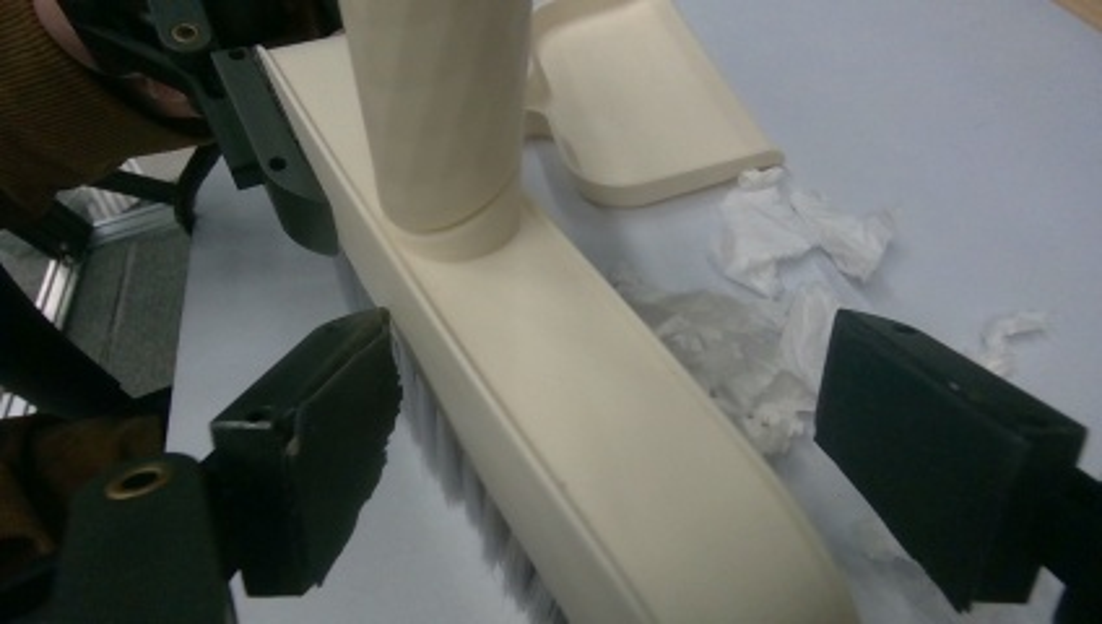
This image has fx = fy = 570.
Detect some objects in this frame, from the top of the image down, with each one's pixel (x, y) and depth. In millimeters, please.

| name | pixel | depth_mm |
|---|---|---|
| cream dustpan | [630, 100] | 319 |
| crumpled white tissue | [765, 224] | 256 |
| crumpled white tissue | [996, 354] | 212 |
| crumpled white tissue | [755, 360] | 216 |

